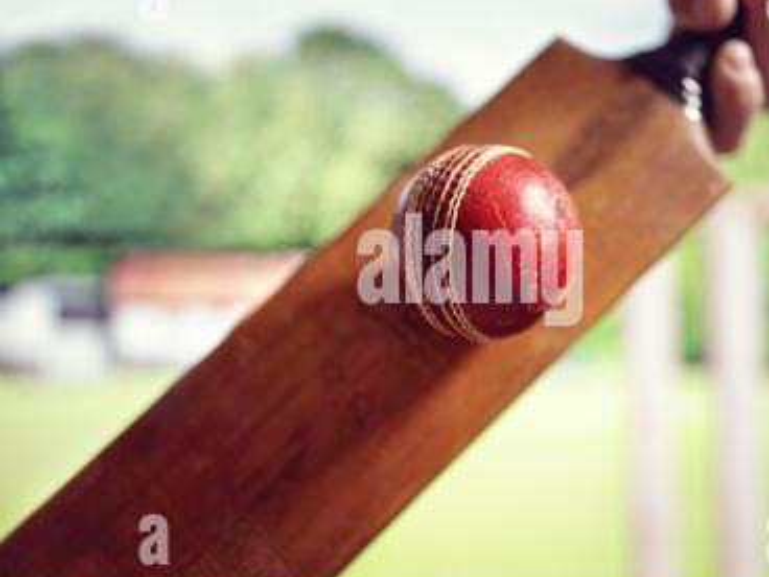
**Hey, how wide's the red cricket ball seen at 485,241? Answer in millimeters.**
72 mm

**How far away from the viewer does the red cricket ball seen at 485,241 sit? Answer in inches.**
15.2 in

